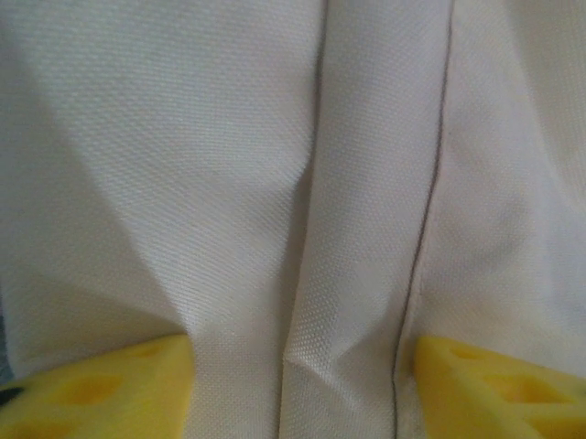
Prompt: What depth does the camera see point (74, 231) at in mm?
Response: 68

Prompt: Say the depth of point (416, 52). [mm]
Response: 73

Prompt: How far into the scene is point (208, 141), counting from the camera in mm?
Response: 69

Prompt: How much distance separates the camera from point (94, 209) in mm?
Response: 67

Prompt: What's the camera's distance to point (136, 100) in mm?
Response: 63

